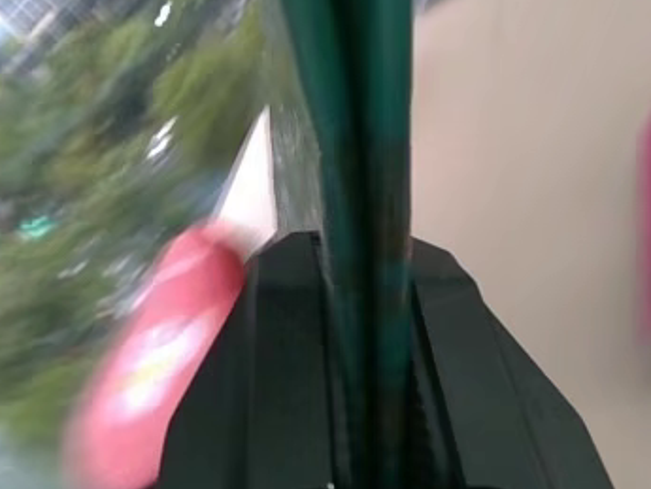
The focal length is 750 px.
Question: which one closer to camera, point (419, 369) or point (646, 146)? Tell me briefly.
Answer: Point (419, 369), it seems.

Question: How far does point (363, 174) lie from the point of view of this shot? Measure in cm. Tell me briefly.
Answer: Maybe 6.2 cm.

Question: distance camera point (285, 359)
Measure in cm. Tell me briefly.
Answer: Depth: 6.8 cm.

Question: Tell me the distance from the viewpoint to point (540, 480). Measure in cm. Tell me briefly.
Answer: 6.3 cm, roughly.

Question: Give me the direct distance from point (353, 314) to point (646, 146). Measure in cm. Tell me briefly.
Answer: Roughly 38.2 cm.

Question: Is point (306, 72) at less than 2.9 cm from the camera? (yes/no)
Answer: no

